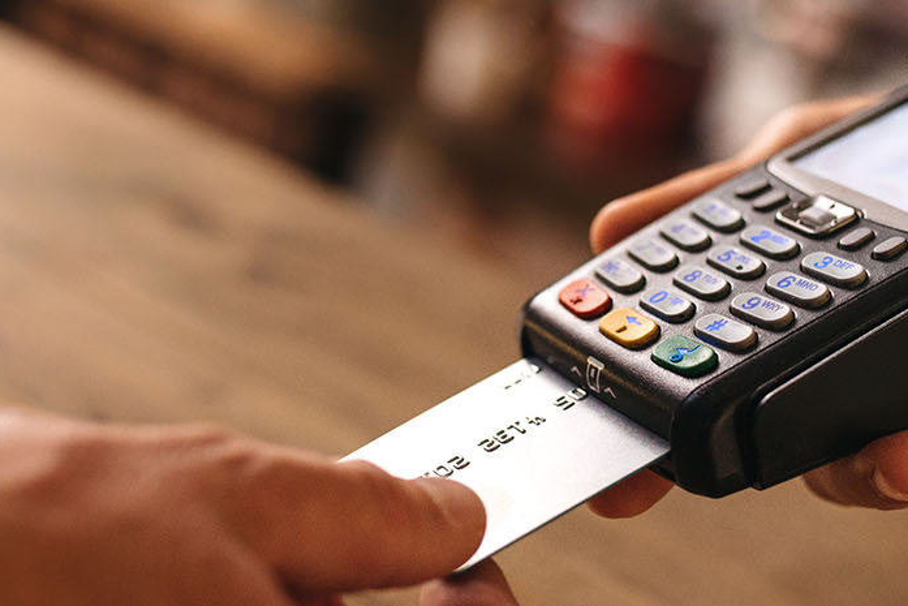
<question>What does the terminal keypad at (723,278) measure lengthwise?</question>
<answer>72 millimeters</answer>
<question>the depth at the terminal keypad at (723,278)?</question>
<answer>391 millimeters</answer>
